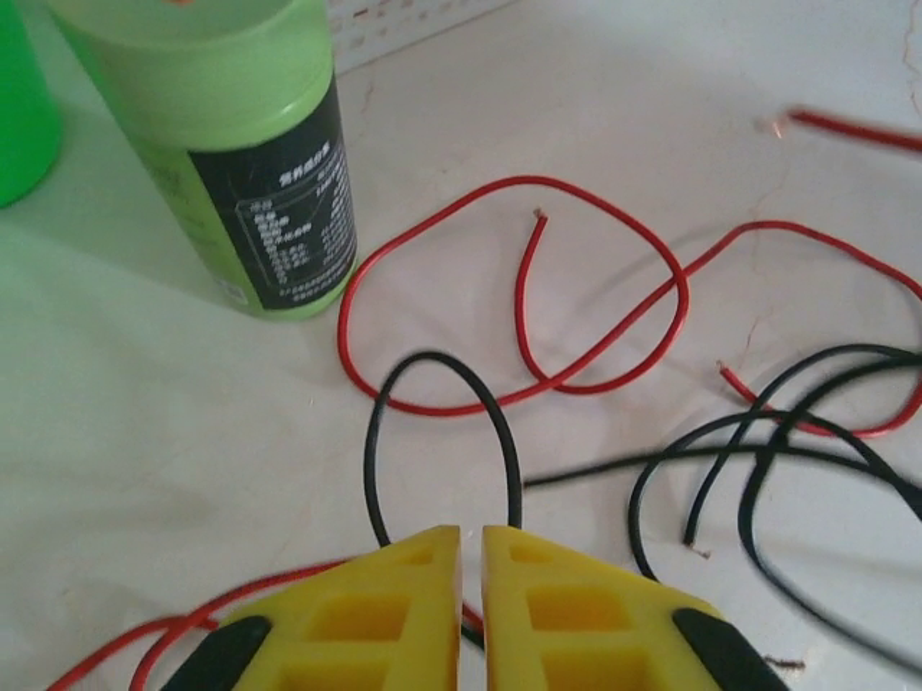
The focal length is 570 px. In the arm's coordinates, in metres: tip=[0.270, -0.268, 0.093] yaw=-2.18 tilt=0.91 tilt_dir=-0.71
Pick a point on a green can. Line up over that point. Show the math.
Green can: at (219, 87)
Going straight down, the gripper lands at: (440, 583)
Offset right in the image ≈ -0.047 m
Offset up in the image ≈ 0.078 m
Image right, in the arm's axes = (cos(yaw), sin(yaw)) = (cos(-2.18), sin(-2.18)) = (-0.572, -0.820)
Image up, in the arm's axes = (-sin(yaw), cos(yaw)) = (0.820, -0.572)
Move = offset right × image right + offset up × image up = -0.047 × (-0.572, -0.820) + 0.078 × (0.820, -0.572) = (0.091, -0.006) m
Goal = tip + move = (0.270, -0.268) + (0.091, -0.006) = (0.361, -0.274) m
Distance to move = √(0.091² + (-0.006)²) = 0.091 m
Lined up before moving (within 0.02 m)? 0.091 ≥ 0.02, so no
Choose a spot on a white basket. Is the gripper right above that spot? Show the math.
White basket: at (369, 28)
Going straight down, the gripper lands at: (440, 583)
Offset right in the image ≈ -0.031 m
Offset up in the image ≈ 0.205 m
Image right, in the arm's axes = (cos(yaw), sin(yaw)) = (cos(-2.18), sin(-2.18)) = (-0.572, -0.820)
Image up, in the arm's axes = (-sin(yaw), cos(yaw)) = (0.820, -0.572)
Move = offset right × image right + offset up × image up = -0.031 × (-0.572, -0.820) + 0.205 × (0.820, -0.572) = (0.186, -0.092) m
Goal = tip + move = (0.270, -0.268) + (0.186, -0.092) = (0.456, -0.360) m
Distance to move = √(0.186² + (-0.092)²) = 0.208 m
Lined up (within 0.02 m)? 0.208 ≥ 0.02, so no
